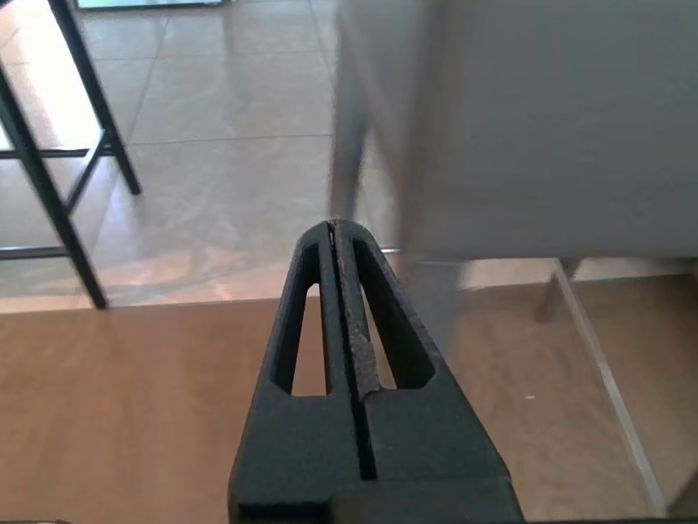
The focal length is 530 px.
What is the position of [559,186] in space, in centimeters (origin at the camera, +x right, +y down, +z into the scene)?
(10.9, -4.0, 28.7)

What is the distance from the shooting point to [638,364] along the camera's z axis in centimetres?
95.8

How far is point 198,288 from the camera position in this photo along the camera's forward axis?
101.8cm

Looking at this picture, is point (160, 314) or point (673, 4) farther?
point (160, 314)

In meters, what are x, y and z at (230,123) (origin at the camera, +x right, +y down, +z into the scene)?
(-0.343, -0.402, 1.491)

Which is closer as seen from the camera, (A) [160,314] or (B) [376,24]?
(B) [376,24]

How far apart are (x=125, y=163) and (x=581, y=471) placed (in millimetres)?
1061

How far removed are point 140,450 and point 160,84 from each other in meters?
1.278

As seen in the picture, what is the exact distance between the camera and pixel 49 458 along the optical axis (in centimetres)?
75.4

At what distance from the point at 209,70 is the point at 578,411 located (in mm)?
1498

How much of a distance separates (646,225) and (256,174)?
1.095m

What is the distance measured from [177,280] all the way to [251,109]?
72.4 centimetres

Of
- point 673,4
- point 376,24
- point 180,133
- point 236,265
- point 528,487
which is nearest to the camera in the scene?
point 673,4

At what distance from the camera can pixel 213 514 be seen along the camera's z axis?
71.9 cm

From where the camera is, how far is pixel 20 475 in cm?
73.1

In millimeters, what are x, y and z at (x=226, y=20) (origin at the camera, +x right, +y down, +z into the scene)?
(-501, -983, 2080)

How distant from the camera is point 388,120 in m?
0.360

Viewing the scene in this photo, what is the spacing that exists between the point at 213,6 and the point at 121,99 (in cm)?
87.5

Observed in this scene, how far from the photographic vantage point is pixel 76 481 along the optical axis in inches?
28.88

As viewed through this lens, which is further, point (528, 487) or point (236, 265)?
point (236, 265)

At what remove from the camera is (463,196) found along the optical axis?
287 mm

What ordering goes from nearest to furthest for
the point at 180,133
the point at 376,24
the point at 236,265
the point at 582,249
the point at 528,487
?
the point at 582,249, the point at 376,24, the point at 528,487, the point at 236,265, the point at 180,133

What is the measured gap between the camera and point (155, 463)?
763mm
